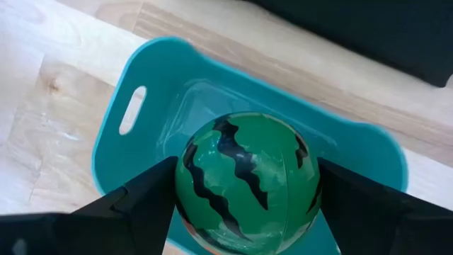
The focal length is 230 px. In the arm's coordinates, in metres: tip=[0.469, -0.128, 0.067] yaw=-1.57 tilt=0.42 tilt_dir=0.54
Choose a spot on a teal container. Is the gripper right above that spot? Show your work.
Teal container: pixel (199, 89)
Spot straight below the gripper: (249, 169)
Gap right in the image ≈ -0.048 m
Gap up in the image ≈ 0.051 m
Image right, in the arm's axes = (cos(yaw), sin(yaw)) = (cos(-1.57), sin(-1.57)) = (0.001, -1.000)
Image up, in the arm's axes = (-sin(yaw), cos(yaw)) = (1.000, 0.001)
Move = gap right · image right + gap up · image up = -0.048 · (0.001, -1.000) + 0.051 · (1.000, 0.001) = (0.051, 0.048) m
Goal = tip + move = (0.469, -0.128) + (0.051, 0.048) = (0.520, -0.080) m
Distance to move = √(0.051² + 0.048²) = 0.070 m
Lined up (within 0.02 m)? 0.070 ≥ 0.02, so no
